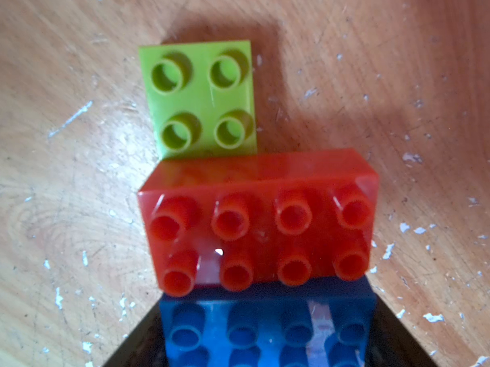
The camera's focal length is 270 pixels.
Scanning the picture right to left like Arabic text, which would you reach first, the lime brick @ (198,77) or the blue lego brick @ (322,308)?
the blue lego brick
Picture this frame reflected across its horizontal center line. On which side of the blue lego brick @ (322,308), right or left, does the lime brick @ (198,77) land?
left
